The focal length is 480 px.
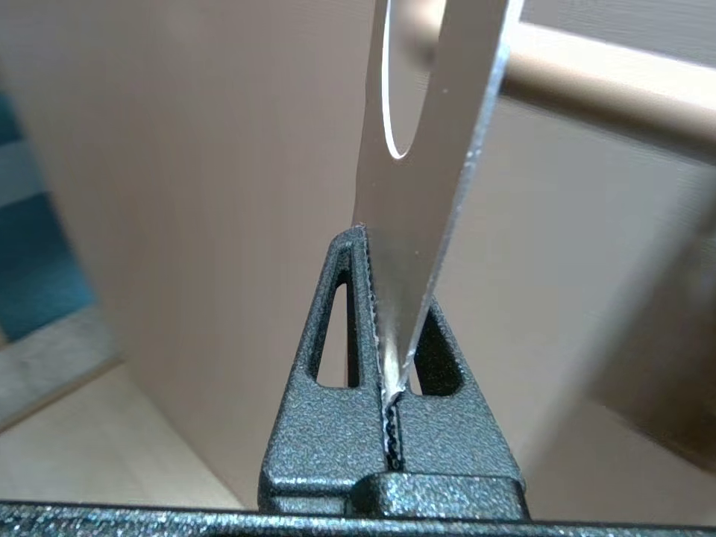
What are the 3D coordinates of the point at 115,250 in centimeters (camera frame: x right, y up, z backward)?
(-37.6, 2.7, -71.4)

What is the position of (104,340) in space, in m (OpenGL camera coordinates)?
(-0.678, -0.192, -1.233)

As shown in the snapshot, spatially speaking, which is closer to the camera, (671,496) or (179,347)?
(671,496)

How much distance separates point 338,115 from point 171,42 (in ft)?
0.549

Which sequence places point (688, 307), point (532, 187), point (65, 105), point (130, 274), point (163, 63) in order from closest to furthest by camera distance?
point (688, 307) → point (532, 187) → point (163, 63) → point (65, 105) → point (130, 274)

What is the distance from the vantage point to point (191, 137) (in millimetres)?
392

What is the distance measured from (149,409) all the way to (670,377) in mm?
1140

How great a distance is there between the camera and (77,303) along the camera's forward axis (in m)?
1.330

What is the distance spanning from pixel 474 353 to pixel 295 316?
18.1cm

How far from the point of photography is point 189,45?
0.331 meters

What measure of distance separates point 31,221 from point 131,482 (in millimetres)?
1120

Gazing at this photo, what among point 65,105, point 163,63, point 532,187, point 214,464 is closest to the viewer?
point 532,187

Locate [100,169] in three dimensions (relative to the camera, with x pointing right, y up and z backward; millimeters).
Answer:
(-327, 125, -584)

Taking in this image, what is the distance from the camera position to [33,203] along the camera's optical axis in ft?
5.562

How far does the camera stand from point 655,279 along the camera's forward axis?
0.193 m

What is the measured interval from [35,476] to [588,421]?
1.147m

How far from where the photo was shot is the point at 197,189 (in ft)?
1.406

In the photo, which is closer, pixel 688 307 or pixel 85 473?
pixel 688 307

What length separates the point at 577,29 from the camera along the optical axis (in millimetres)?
178

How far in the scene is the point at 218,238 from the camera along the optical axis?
0.448m

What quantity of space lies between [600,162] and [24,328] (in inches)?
58.46

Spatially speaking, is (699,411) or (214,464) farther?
(214,464)

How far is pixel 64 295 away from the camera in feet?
4.442
